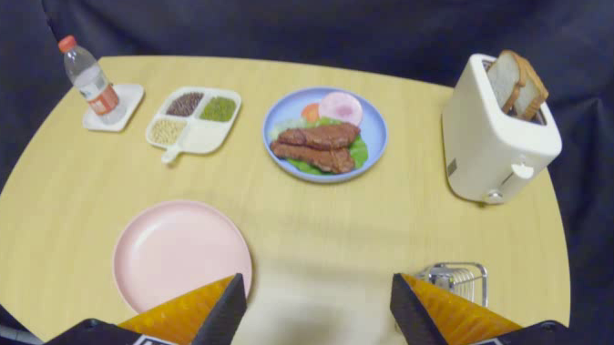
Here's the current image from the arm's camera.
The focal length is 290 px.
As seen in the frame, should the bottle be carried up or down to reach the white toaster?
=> down
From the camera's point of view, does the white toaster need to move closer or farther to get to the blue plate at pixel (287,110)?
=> farther
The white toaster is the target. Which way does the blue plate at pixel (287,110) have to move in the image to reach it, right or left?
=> right
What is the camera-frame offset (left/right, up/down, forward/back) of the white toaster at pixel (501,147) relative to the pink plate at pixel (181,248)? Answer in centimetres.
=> 42.3 to the right / 16.2 up / 3.0 back
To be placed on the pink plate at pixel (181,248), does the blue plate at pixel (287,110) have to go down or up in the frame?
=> down
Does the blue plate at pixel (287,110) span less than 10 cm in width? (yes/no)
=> no
